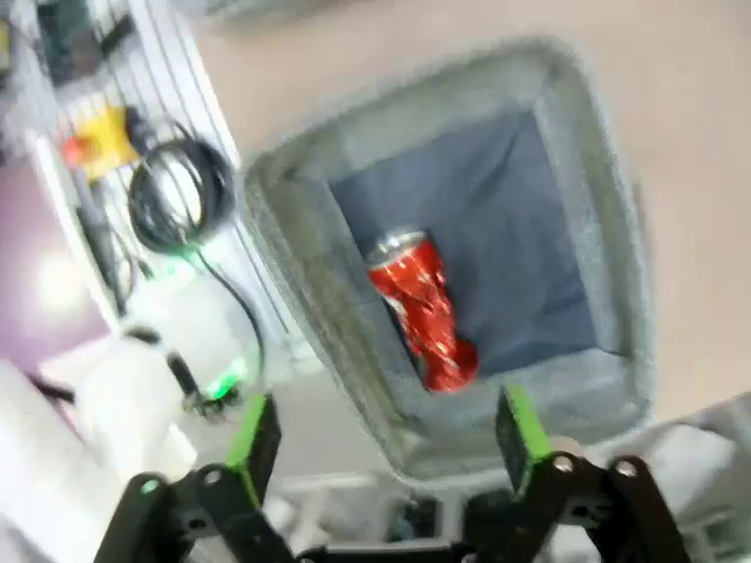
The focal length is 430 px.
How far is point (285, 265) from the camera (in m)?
0.279
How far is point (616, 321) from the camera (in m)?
0.299
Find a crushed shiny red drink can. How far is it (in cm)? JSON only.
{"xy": [405, 264], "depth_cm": 28.5}
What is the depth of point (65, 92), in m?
0.364
